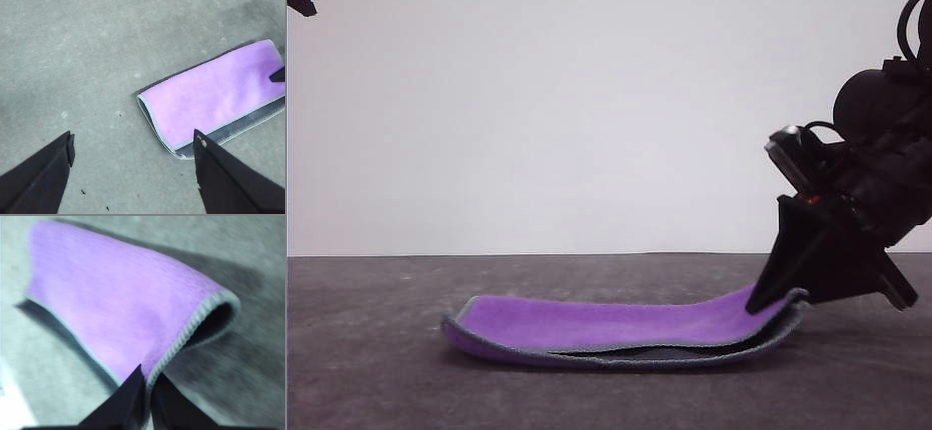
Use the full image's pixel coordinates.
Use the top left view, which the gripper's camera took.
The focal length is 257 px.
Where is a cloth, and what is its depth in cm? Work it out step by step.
Pixel: (216, 98)
Endpoints: (203, 62), (238, 134)
Span in pixels = sqrt((238 - 203)^2 + (134 - 62)^2) = 80 px
Actual span ≈ 12.6 cm
Distance = focal length * actual span / span in pixels = 257 * 12.6 / 80 = 40.5 cm
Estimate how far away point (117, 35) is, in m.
0.428
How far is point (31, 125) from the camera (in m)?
0.360
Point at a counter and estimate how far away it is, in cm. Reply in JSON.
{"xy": [57, 26], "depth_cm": 41.4}
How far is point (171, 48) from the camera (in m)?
0.438
